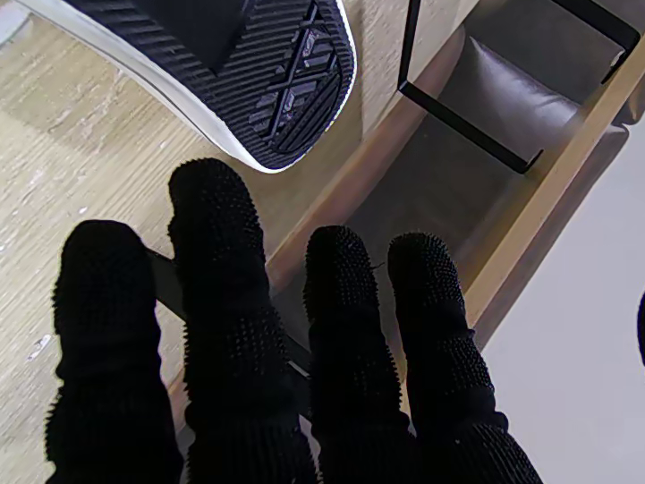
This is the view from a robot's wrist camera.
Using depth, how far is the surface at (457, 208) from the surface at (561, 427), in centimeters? 23.0 centimeters.
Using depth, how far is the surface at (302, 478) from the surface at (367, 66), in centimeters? 34.4 centimeters.
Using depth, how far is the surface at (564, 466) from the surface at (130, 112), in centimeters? 46.1 centimeters.
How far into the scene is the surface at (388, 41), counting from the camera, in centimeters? 38.1 centimeters.
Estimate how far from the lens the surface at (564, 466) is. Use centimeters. 43.6 centimeters.
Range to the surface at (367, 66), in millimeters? 376 millimeters.
